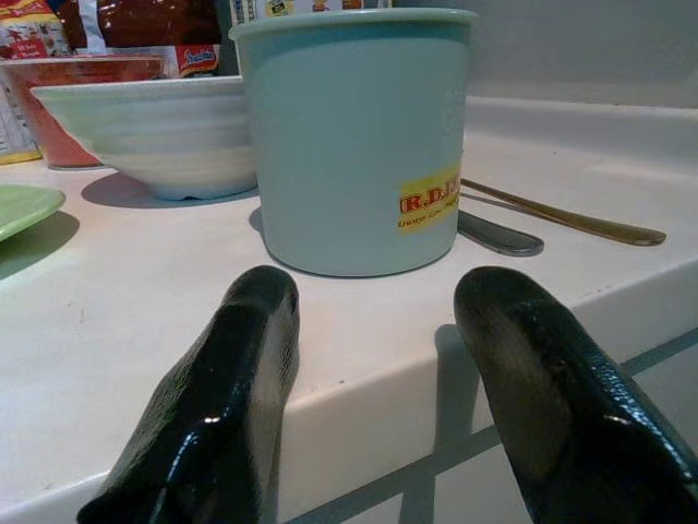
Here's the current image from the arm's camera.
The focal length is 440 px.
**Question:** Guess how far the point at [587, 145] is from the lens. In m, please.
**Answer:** 0.320m

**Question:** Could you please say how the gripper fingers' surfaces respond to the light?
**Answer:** They show bright, glossy highlights.

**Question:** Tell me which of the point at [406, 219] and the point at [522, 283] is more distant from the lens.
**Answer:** The point at [406, 219]

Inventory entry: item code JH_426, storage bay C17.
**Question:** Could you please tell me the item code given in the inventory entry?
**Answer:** The item code is JH_426.

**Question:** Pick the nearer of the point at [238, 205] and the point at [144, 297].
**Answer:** The point at [144, 297]

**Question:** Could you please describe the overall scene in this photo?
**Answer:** Two shiny black gripper fingers reach toward a pale teal container with a yellow and red label on a white countertop. Two utensil handles lie to its right, while a light-coloured bowl, a reddish container and the edge of a green dish are to its left. Some colourful food-style packaging stands in the background.

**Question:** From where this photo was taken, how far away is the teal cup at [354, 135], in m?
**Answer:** 0.137m

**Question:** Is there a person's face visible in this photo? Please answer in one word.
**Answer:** No

